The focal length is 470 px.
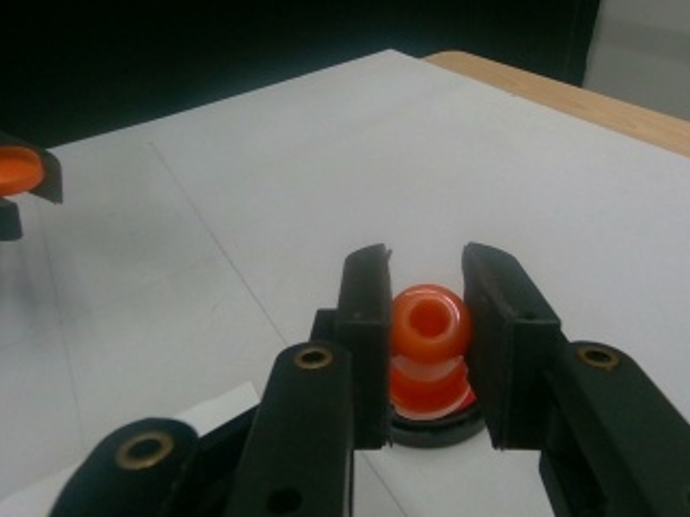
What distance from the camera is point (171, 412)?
21.0 centimetres

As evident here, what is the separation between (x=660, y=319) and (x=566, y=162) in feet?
0.492

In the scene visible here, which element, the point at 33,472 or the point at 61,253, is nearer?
the point at 33,472

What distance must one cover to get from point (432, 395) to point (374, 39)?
757 millimetres

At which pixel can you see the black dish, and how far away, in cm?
[436,431], 17.2 cm

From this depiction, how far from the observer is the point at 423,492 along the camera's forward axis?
0.167 m

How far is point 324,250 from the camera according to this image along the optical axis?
0.923ft

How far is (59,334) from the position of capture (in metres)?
0.257

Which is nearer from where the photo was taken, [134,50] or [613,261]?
[613,261]

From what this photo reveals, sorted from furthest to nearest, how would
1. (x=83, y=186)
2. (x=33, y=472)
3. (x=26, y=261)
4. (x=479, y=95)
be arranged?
(x=479, y=95)
(x=83, y=186)
(x=26, y=261)
(x=33, y=472)

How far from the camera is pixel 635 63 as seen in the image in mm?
1378

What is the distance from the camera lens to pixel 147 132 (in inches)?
17.34

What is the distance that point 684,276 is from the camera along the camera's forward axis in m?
0.225

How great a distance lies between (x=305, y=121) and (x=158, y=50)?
247 millimetres

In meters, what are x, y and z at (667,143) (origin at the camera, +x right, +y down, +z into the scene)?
(0.260, -0.093, 0.355)

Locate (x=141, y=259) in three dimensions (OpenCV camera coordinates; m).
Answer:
(-0.124, 0.001, 0.298)

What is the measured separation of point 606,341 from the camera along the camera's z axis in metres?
0.202

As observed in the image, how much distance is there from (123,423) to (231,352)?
53 millimetres
